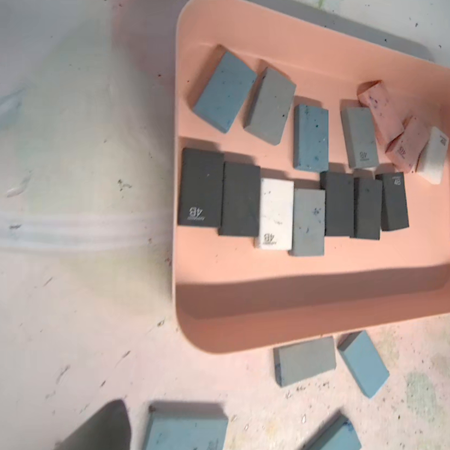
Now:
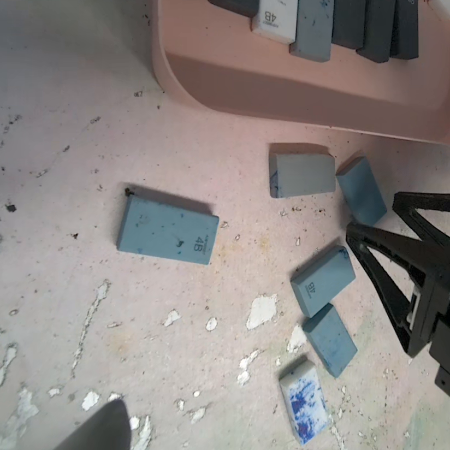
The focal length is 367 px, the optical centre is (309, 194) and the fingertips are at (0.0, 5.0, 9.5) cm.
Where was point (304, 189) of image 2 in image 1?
[307, 374]
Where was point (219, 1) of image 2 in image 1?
[226, 235]
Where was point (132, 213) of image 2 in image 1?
[154, 432]
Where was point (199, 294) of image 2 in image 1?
out of view
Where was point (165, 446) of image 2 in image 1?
out of view
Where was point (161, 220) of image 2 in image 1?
[177, 434]
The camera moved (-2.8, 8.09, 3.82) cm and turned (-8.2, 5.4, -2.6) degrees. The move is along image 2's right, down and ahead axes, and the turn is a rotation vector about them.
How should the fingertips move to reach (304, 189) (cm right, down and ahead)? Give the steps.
Match in image 1: (307, 374)
Lens distortion: small, but non-square pixels can throw off triangulation
Depth: about 22.9 cm
Right of the camera = (x - centre x) * depth / focal length = (304 - 309) * 22.9 / 367 = -0.3 cm
Down from the camera = (y - centre y) * depth / focal length = (189 - 194) * 22.9 / 367 = -0.3 cm
Offset = (right, down, depth) - fingertips = (-0.3, -0.3, 22.9) - (0.0, 5.0, 9.5) = (-0.3, -5.3, 13.4) cm
Between the fingers? no
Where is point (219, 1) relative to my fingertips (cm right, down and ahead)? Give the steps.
Match in image 1: (226, 235)
Lens distortion: small, but non-square pixels can throw off triangulation
Depth: about 18.7 cm
Right of the camera: about -4.6 cm
Down from the camera: about -9.2 cm
Offset = (right, down, depth) - fingertips = (-4.6, -9.2, 18.7) - (0.0, 5.0, 9.5) = (-4.6, -14.2, 9.2) cm
Between the fingers? no
